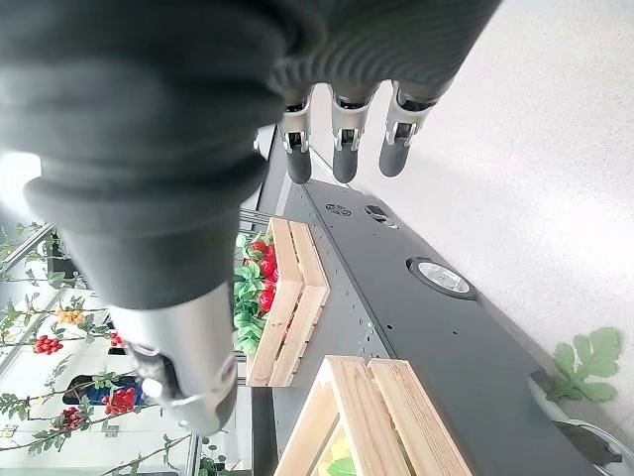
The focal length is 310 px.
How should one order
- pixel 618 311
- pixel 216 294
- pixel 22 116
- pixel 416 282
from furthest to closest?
pixel 416 282
pixel 618 311
pixel 216 294
pixel 22 116

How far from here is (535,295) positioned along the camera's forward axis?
62.6cm

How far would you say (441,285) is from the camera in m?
0.708

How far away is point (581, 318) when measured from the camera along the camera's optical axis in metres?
0.543

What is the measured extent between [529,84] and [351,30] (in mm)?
921

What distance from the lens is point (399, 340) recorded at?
1.517ft

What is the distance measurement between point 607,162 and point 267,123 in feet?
2.462

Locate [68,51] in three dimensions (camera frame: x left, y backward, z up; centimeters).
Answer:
(3.0, -3.9, 2.5)

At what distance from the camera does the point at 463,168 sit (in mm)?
900

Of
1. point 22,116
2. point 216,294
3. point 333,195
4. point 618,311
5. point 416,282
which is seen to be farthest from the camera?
point 333,195

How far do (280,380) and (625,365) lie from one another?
0.648m

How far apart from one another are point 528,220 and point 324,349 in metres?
0.517

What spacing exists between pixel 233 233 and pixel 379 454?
24.4 cm

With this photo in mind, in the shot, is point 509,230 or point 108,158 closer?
point 108,158

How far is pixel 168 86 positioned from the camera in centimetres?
4.4

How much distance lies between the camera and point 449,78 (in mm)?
89

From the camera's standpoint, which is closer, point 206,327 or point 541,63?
point 206,327

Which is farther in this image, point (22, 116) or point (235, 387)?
point (235, 387)

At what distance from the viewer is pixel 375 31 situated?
0.067m

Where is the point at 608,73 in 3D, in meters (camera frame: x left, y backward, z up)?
(-0.572, -0.572, 0.332)

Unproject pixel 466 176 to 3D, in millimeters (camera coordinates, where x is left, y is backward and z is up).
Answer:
(-460, -881, 213)

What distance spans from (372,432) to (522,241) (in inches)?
24.51

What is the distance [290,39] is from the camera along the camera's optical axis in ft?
0.194
